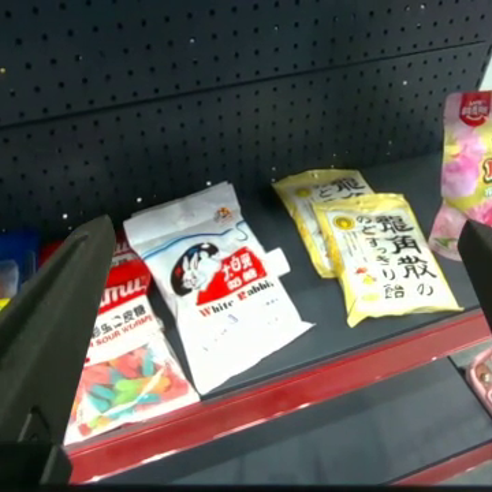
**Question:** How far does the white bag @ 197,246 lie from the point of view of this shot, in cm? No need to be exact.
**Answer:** 50 centimetres

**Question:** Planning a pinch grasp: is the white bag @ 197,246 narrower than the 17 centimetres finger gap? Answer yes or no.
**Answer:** yes

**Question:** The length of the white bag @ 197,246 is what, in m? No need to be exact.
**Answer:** 0.21 metres

